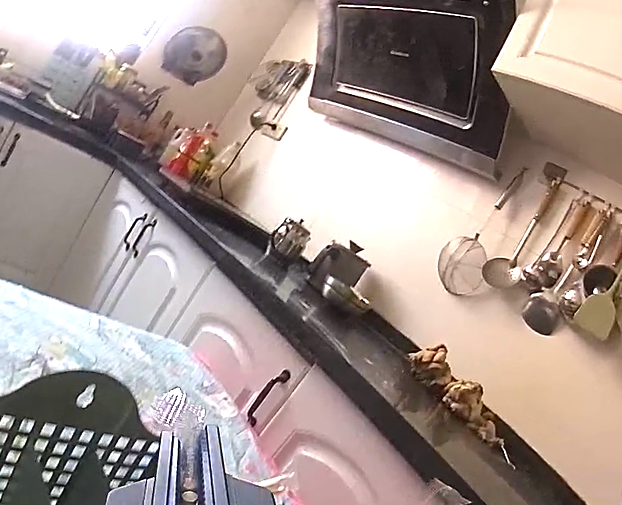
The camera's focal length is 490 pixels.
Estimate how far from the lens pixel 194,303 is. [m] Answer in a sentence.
The depth is 1.08 m.
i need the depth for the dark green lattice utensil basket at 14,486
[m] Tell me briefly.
0.24 m, roughly.
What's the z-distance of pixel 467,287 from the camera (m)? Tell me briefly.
Around 1.28 m.
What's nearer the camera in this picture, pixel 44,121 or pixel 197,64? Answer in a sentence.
Pixel 44,121 is nearer the lens.
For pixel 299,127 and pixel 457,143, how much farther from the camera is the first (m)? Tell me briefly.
Something like 0.63 m.
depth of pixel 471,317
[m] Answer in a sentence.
It's 1.25 m away.
